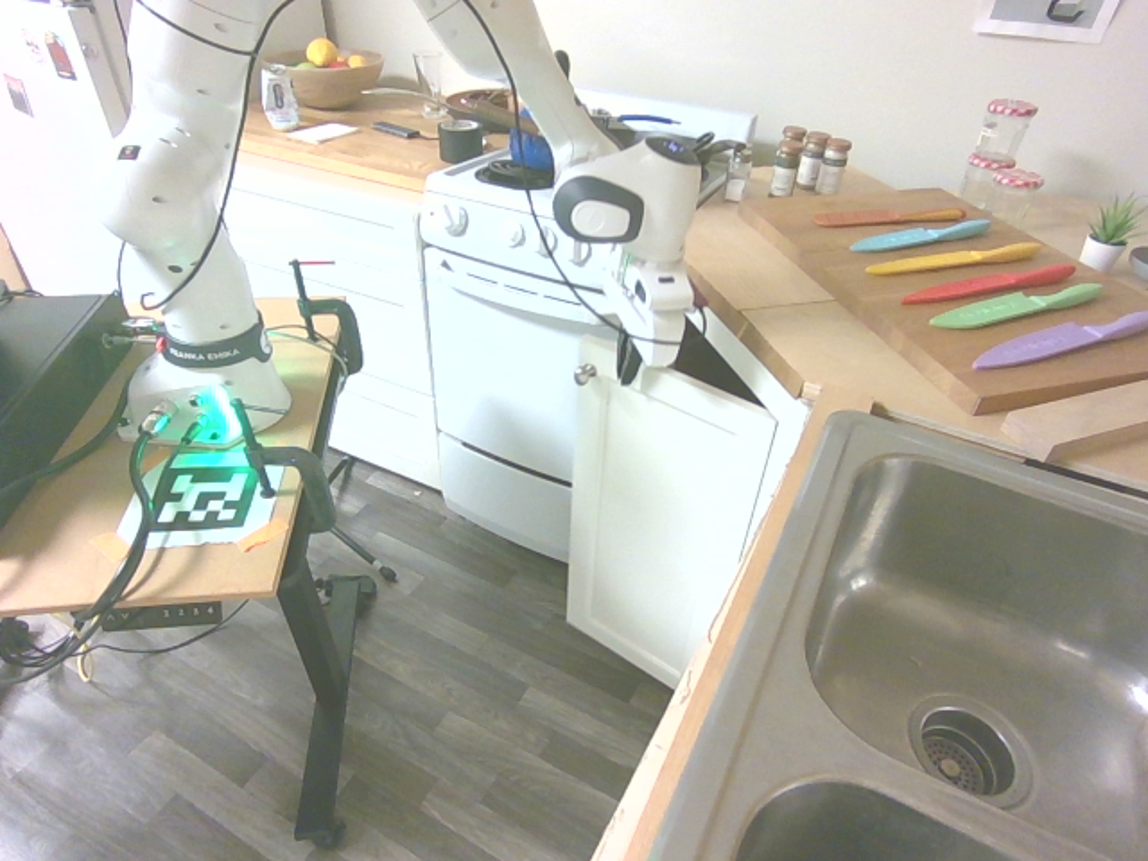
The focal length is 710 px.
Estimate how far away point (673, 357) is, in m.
0.91
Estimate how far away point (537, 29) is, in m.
0.73
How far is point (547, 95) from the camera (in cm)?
85.1
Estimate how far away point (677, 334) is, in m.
0.89
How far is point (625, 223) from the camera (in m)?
0.83
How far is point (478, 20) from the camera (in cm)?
69.2
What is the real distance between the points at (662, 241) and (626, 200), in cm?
7.5
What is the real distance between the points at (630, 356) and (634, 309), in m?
0.08
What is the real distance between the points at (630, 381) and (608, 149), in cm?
32.5
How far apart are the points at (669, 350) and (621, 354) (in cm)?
13.2
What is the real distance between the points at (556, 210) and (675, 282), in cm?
17.2
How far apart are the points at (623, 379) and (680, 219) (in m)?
0.27
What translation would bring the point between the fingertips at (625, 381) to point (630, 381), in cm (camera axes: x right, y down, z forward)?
0.7, 0.0, -0.7
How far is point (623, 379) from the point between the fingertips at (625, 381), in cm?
1.5
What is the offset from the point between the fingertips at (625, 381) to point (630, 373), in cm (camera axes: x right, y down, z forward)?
0.6, -0.9, -2.0
